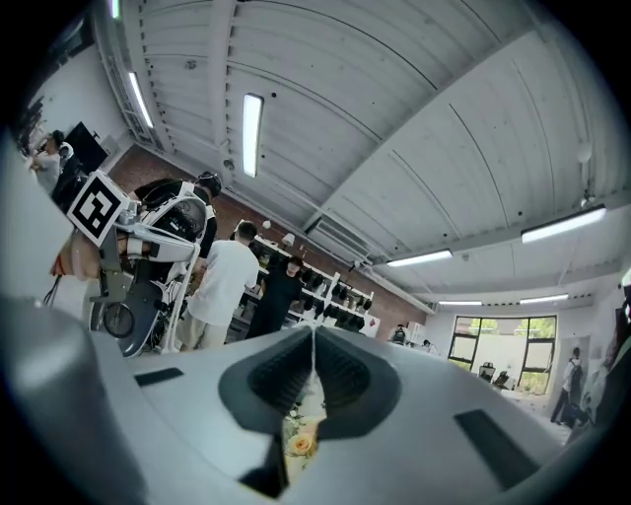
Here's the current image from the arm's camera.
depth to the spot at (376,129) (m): 1.22
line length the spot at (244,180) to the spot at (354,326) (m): 4.01
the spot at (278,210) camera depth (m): 3.47
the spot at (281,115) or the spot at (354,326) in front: spot at (281,115)
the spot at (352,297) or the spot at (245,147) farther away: spot at (352,297)
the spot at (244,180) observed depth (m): 2.92
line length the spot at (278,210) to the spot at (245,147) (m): 1.93
